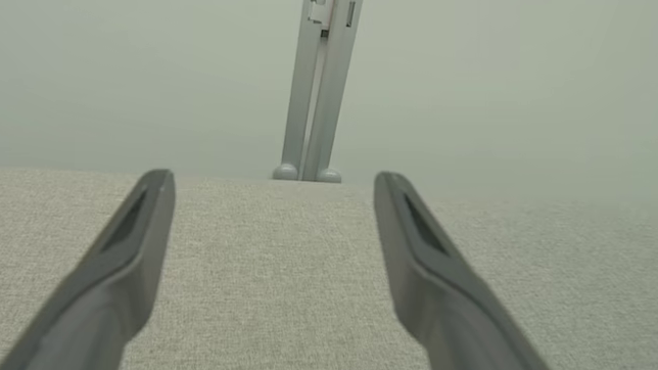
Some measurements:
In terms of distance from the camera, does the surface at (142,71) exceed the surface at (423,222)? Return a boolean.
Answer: true
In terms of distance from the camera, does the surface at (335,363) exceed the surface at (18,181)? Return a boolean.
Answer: false
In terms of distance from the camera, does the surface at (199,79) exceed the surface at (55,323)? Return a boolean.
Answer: true
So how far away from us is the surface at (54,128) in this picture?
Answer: 687 millimeters
